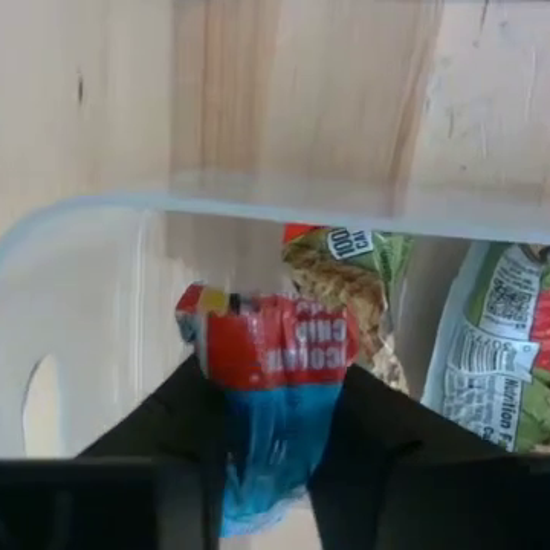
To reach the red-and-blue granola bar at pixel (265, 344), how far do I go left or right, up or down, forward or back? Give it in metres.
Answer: Shift 0.004 m to the left, 0.020 m up and 0.031 m back.
